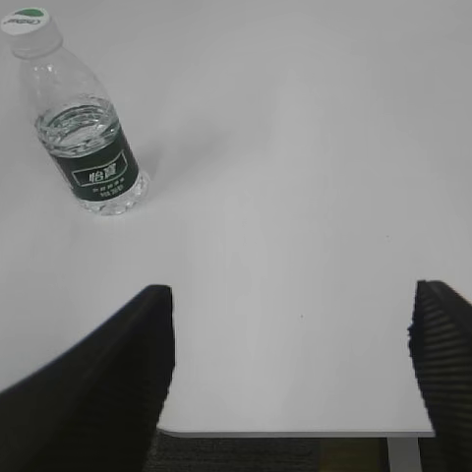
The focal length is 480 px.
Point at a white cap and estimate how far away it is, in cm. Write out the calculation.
Pixel: (32, 31)
Edge pixels: (10, 43), (53, 21)
Size in the image = √((53 − 10)² + (43 − 21)²) = 48 px
True size ≈ 3.0 cm
Distance from the camera = focal length × true size / size in the image = 480 × 3.0 / 48 = 30.0 cm
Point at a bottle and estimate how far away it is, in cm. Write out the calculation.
Pixel: (74, 117)
Edge pixels: (36, 128), (105, 93)
Size in the image = √((105 − 36)² + (128 − 93)²) = 77 px
True size ≈ 5.6 cm
Distance from the camera = focal length × true size / size in the image = 480 × 5.6 / 77 = 34.9 cm
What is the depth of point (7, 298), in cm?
37.9
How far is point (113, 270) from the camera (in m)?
0.39
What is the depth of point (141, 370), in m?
0.10
